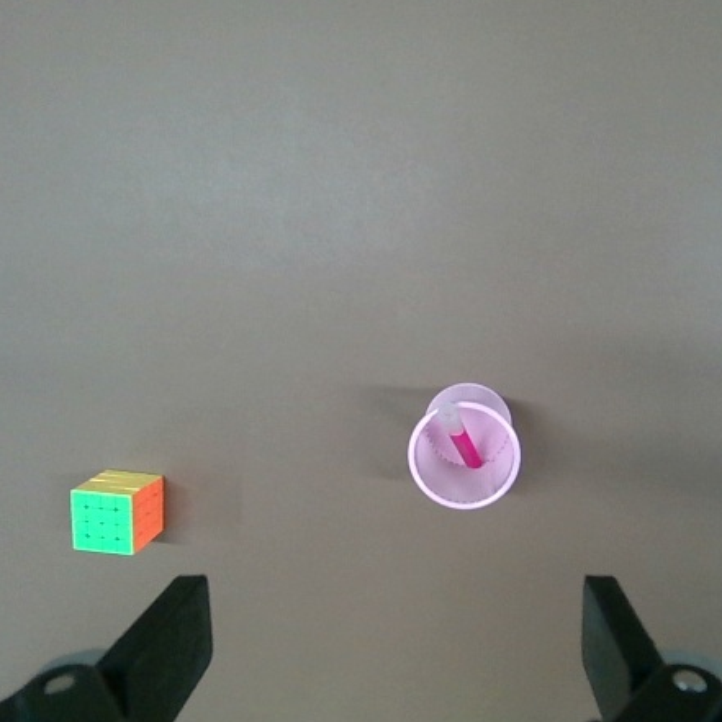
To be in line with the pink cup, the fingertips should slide 1.0 in to the right.
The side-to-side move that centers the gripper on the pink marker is 0.8 in to the right.
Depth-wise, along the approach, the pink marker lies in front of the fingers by 13.2 in.
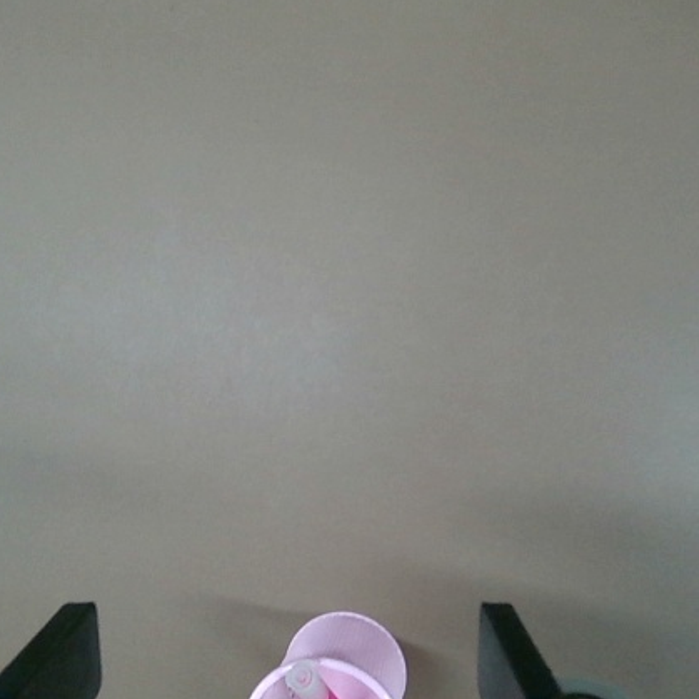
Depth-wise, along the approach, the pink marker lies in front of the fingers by 6.2 in.
